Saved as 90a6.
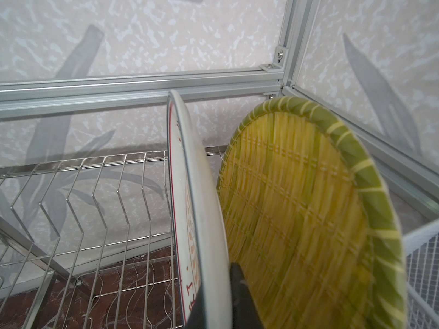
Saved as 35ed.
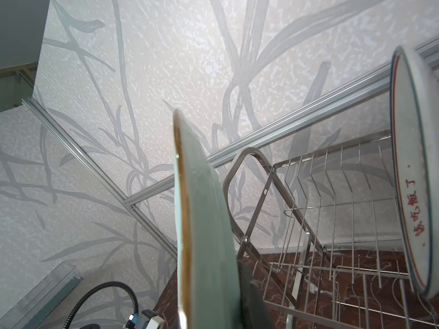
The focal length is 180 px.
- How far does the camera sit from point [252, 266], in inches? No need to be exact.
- Approximately 26 inches
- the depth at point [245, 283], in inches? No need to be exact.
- Approximately 3 inches
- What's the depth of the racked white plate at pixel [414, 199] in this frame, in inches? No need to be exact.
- Approximately 8 inches
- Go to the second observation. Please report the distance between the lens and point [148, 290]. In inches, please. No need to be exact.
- Approximately 35 inches
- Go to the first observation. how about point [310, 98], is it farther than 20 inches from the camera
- No
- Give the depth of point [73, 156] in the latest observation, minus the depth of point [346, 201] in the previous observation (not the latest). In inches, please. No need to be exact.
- 29 inches
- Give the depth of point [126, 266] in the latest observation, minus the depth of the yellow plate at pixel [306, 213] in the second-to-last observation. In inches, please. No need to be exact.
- 29 inches
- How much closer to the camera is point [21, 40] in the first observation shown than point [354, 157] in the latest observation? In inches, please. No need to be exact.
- 8 inches
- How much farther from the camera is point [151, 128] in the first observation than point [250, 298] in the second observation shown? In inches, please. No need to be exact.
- 10 inches
